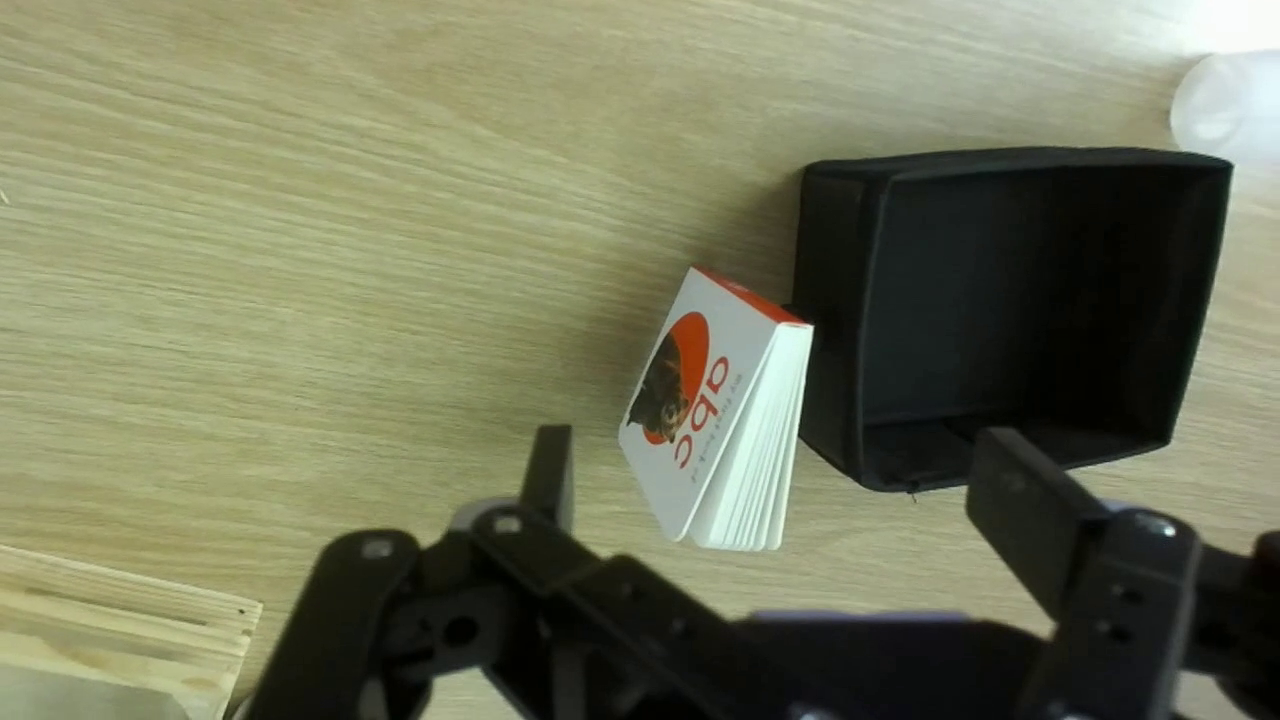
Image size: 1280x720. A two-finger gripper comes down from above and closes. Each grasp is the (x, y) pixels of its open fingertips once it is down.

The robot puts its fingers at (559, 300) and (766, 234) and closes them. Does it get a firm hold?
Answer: No

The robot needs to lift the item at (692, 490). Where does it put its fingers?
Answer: [[623, 472], [808, 397]]

